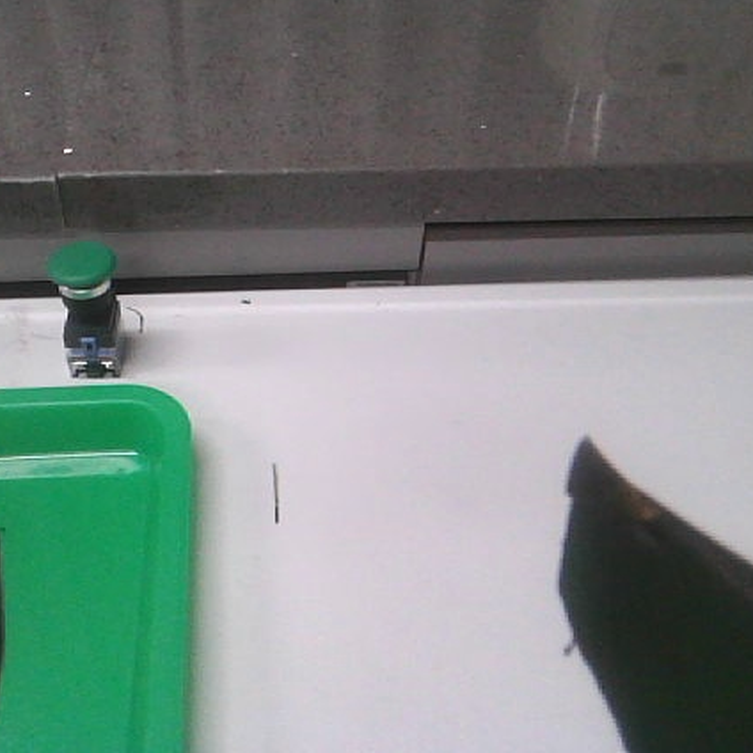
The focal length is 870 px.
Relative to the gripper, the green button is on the left.
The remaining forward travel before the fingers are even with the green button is 36.1 cm.
